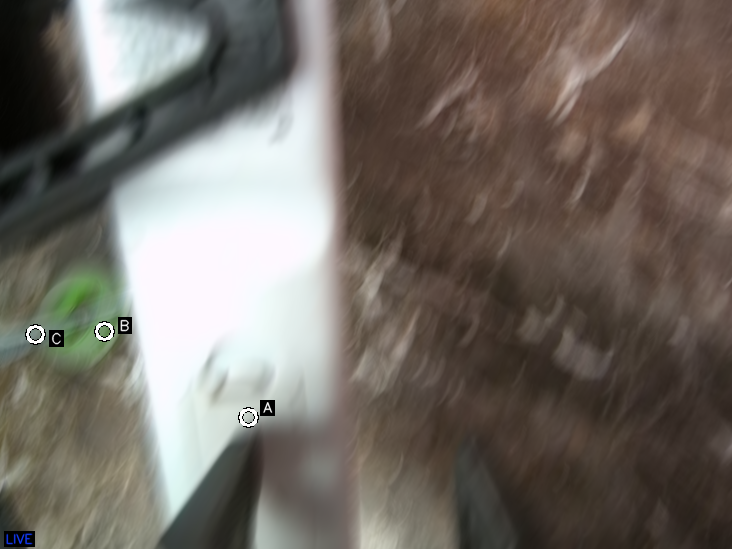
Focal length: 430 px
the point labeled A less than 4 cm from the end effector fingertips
yes
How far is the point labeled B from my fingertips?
about 20.5 cm
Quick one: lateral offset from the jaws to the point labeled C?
17.4 cm left
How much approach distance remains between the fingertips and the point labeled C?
about 12.4 cm
